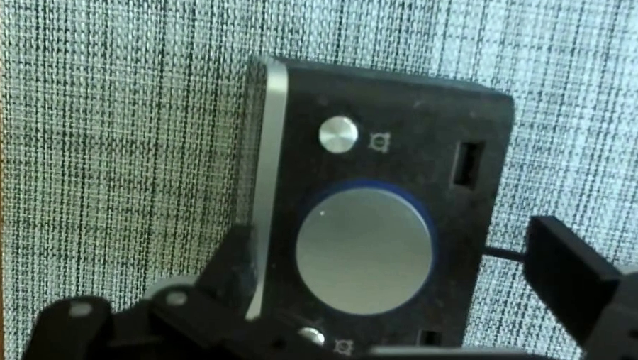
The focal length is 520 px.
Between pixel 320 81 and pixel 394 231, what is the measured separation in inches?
1.82

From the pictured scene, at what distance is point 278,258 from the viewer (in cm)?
14.9

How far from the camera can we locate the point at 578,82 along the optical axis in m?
0.20

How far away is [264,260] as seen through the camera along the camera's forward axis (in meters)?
0.15

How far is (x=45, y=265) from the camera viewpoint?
218 mm

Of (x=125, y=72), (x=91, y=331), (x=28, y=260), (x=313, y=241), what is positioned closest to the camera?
(x=91, y=331)

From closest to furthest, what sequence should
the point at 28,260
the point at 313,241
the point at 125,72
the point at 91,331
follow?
1. the point at 91,331
2. the point at 313,241
3. the point at 125,72
4. the point at 28,260

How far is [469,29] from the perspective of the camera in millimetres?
196

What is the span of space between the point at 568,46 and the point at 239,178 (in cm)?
13.4

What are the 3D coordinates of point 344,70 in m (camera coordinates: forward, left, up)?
(0.154, -0.007, 0.032)

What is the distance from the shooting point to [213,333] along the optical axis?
10.0 centimetres

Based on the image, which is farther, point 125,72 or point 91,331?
point 125,72

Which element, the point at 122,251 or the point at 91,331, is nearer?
the point at 91,331

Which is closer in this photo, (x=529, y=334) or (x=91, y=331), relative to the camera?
(x=91, y=331)

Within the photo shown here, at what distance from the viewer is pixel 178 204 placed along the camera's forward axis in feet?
0.69

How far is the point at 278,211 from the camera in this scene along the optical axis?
0.14 meters

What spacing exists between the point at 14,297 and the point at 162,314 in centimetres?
15.1

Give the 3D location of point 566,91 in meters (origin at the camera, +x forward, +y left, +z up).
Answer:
(0.203, -0.094, 0.033)

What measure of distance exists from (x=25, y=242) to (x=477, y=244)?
7.14 inches

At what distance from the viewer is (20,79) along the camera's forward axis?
0.20 m

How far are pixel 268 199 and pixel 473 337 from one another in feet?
0.44

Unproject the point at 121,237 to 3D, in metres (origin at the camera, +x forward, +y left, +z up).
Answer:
(0.216, 0.083, -0.024)

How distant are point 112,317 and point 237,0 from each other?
13.0 cm
